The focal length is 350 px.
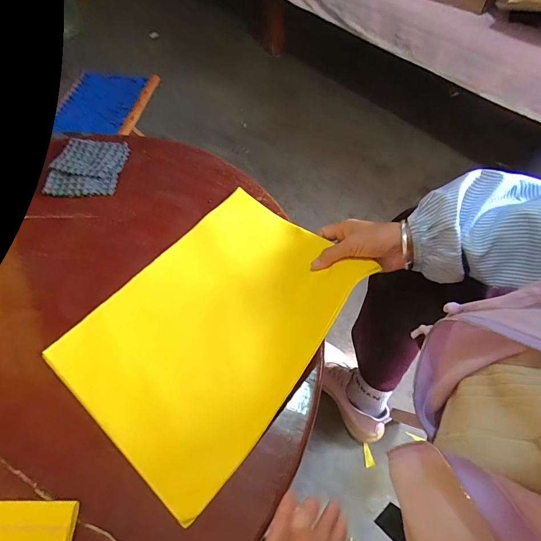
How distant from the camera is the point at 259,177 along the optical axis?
1346 millimetres

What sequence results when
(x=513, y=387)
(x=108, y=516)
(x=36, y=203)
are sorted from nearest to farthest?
(x=513, y=387)
(x=108, y=516)
(x=36, y=203)

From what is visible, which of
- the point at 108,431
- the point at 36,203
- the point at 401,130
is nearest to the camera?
the point at 108,431

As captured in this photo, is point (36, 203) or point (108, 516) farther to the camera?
point (36, 203)

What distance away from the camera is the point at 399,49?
47.60 inches

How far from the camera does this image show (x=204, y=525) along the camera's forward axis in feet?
1.141

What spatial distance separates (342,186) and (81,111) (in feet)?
2.931

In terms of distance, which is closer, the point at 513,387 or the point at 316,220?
the point at 513,387

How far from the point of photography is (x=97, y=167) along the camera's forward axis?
0.607 m

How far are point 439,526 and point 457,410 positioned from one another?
3.42 inches

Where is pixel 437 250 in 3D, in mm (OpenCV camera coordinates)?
(187, -23, 395)

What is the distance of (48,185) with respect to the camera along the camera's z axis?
0.589 meters

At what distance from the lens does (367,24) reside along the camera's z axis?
1247 millimetres

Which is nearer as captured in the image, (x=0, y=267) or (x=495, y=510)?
(x=495, y=510)

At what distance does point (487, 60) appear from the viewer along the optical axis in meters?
0.975

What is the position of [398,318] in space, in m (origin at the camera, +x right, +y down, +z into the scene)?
(0.230, 0.086, 0.636)

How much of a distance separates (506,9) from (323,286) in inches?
41.88

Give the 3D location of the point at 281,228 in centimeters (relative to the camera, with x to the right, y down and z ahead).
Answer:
(1.6, -6.2, 52.1)

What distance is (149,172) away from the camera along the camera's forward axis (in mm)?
606

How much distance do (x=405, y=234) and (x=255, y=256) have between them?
0.198m

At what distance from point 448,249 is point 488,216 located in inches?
2.20

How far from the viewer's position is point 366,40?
1287 mm

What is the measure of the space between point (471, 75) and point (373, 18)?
0.411 metres
